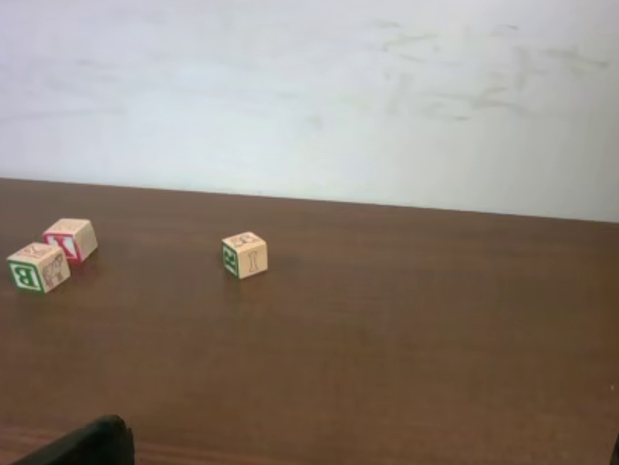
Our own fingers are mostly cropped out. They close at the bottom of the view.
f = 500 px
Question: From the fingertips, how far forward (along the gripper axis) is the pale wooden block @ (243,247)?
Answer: about 345mm

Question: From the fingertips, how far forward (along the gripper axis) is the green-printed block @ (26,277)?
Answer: about 299mm

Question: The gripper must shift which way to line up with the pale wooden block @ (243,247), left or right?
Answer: left

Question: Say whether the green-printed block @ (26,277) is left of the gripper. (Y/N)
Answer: Y

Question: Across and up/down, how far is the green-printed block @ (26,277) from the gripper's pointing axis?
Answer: 293mm left and 114mm down

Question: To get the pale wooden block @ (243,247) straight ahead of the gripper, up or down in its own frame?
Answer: down

